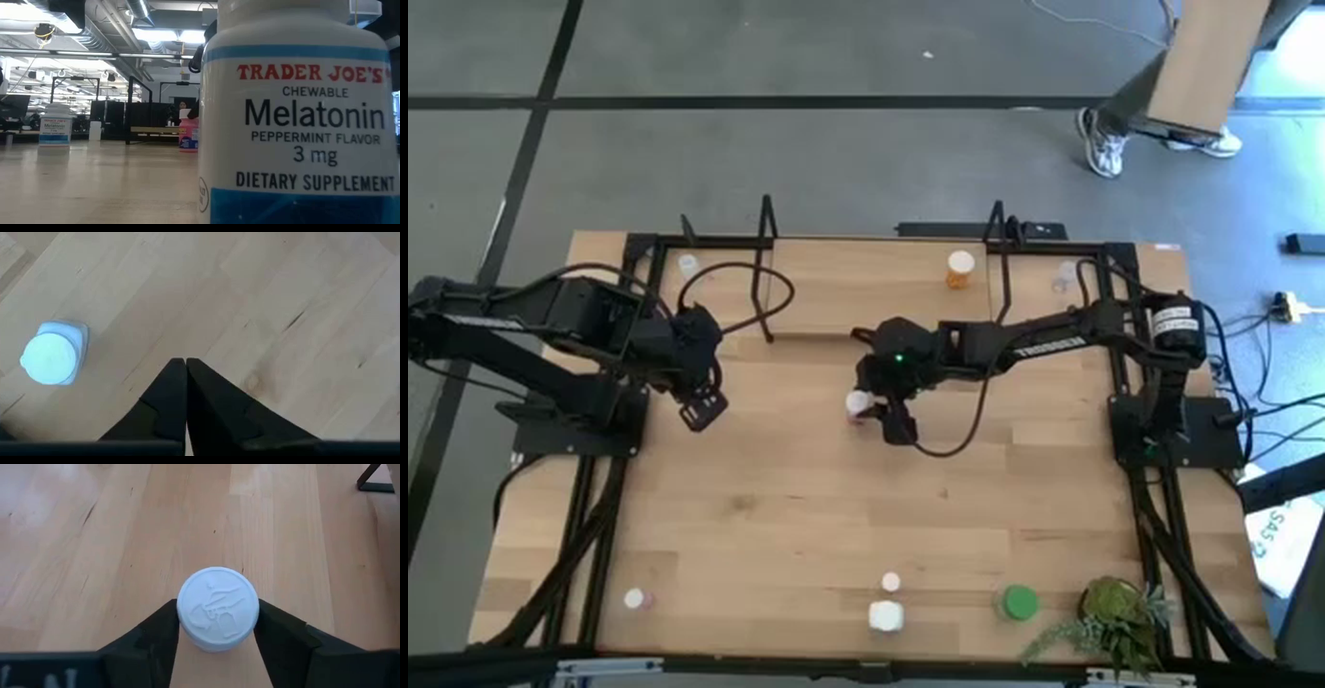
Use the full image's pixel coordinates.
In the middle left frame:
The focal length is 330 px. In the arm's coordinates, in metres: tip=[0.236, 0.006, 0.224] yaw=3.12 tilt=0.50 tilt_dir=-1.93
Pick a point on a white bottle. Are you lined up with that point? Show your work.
White bottle: at (55, 354)
Going straight down, the gripper lands at: (122, 364)
Error right in the image ≈ -0.058 m
Error up in the image ≈ 0.009 m
Image right, in the arm's axes = (cos(yaw), sin(yaw)) = (cos(3.12), sin(3.12)) = (-1.000, 0.022)
Image up, in the arm's axes = (-sin(yaw), cos(yaw)) = (-0.022, -1.000)
Move = error right × image right + error up × image up = -0.058 × (-1.000, 0.022) + 0.009 × (-0.022, -1.000) = (0.058, -0.010) m
New position = tip + move = (0.236, 0.006) + (0.058, -0.010) = (0.294, -0.004) m
Length of the move = √(0.058² + (-0.010)²) = 0.059 m
Lined up (within 0.02 m)? 0.059 ≥ 0.02, so no
